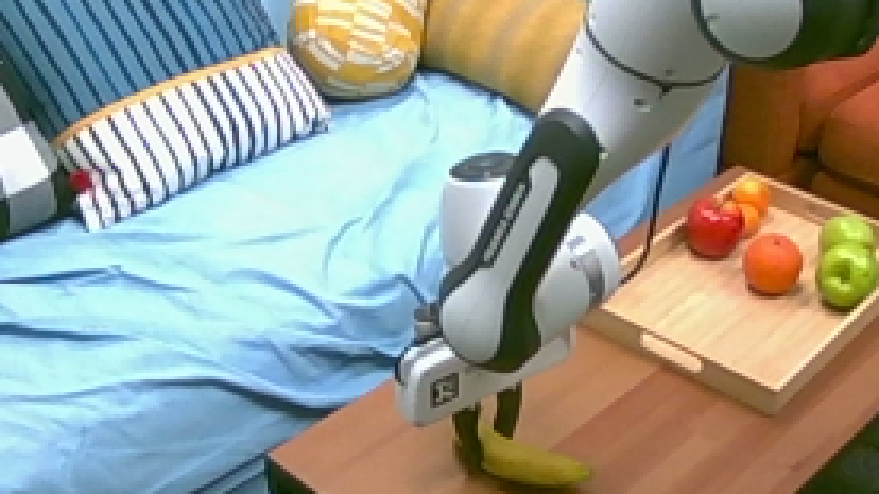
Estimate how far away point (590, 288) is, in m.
1.097
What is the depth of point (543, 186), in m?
0.976
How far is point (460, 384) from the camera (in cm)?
122.7
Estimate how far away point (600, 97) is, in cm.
94.8
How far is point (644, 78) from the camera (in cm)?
93.2
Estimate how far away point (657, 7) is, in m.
0.898
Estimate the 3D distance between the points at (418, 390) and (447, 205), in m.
0.183
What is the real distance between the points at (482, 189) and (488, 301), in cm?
12.4
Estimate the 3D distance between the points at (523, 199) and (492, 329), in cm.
11.9
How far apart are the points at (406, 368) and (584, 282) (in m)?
0.209
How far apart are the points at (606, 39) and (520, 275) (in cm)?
20.2
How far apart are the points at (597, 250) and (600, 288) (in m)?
0.034
